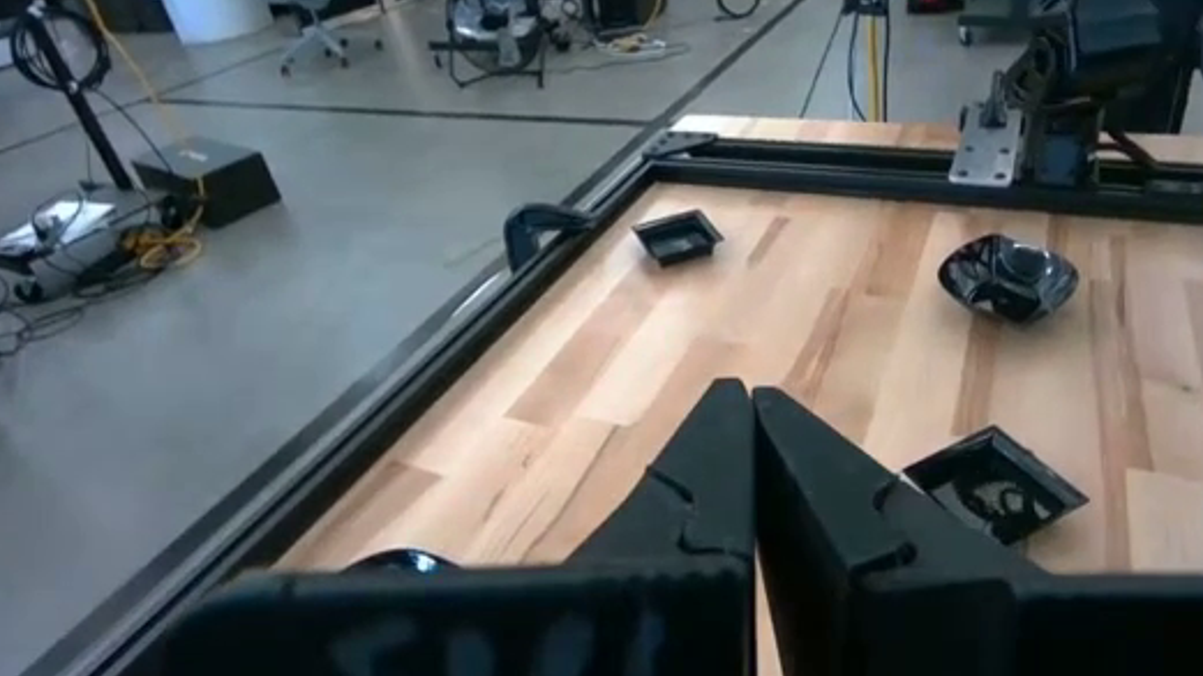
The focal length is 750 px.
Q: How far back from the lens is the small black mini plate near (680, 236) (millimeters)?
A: 625 millimeters
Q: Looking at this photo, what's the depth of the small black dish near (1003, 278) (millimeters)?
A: 497 millimeters
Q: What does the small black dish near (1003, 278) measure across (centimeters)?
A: 8.1 centimeters
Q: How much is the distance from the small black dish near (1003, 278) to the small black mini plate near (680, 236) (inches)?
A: 10.0 inches
